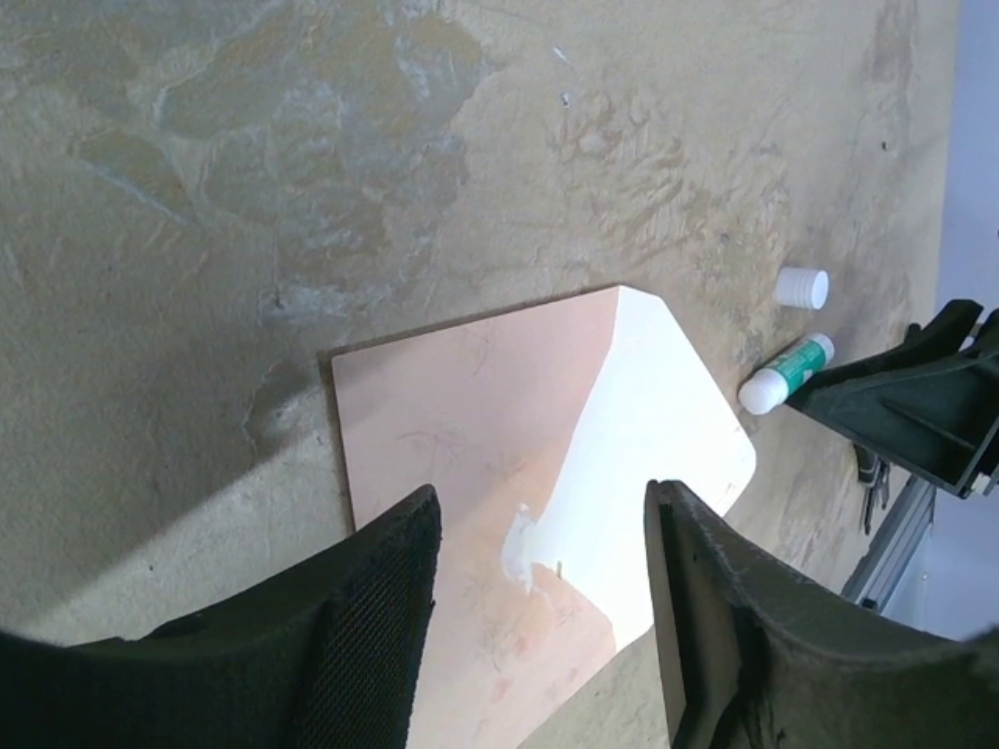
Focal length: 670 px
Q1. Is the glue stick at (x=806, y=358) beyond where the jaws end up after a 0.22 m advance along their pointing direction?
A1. No

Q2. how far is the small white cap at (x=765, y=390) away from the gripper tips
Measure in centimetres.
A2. 20.4 cm away.

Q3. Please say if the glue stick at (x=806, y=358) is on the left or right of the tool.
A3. Right, as far as I can tell.

